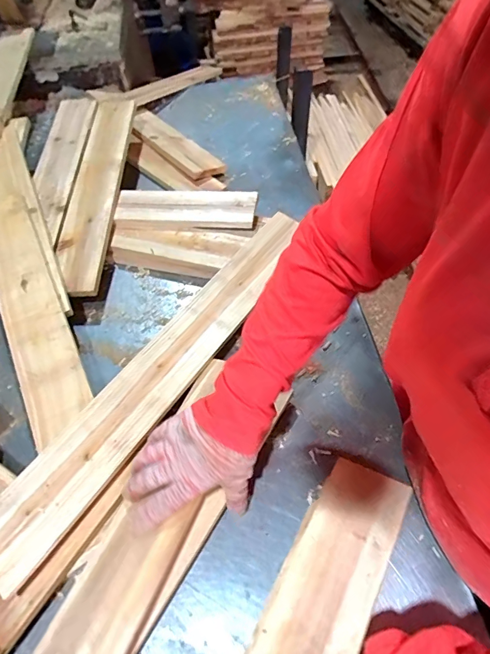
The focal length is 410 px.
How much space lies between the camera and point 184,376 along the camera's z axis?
1.739 feet

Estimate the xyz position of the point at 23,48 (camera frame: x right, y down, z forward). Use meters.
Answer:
(-0.510, -0.640, 0.951)

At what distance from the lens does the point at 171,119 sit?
0.977 m

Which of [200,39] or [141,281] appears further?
[200,39]

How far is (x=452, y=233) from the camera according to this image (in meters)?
0.216

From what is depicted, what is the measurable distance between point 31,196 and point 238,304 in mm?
439

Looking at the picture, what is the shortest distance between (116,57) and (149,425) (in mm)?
973

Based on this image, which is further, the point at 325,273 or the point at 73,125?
the point at 73,125

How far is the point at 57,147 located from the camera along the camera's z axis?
80.6 centimetres

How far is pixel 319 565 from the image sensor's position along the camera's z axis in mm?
388

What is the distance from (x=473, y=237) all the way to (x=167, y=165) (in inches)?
28.62

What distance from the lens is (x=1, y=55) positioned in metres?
0.943

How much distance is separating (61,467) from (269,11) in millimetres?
1894

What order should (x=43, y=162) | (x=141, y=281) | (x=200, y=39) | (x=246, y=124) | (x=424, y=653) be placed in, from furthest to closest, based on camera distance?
(x=200, y=39) → (x=246, y=124) → (x=43, y=162) → (x=141, y=281) → (x=424, y=653)

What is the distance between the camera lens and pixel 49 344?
56.0 centimetres

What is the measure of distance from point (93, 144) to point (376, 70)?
7.335ft

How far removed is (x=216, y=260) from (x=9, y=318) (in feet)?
1.028

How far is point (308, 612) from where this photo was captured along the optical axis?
367 millimetres

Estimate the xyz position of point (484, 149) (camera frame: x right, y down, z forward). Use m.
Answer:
(0.117, -0.087, 0.202)

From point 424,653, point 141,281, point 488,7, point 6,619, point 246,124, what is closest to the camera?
point 488,7

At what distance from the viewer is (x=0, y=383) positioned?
601 mm

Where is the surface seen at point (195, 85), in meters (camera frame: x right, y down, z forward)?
(-0.135, -0.651, 1.114)

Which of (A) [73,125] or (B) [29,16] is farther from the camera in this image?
(B) [29,16]
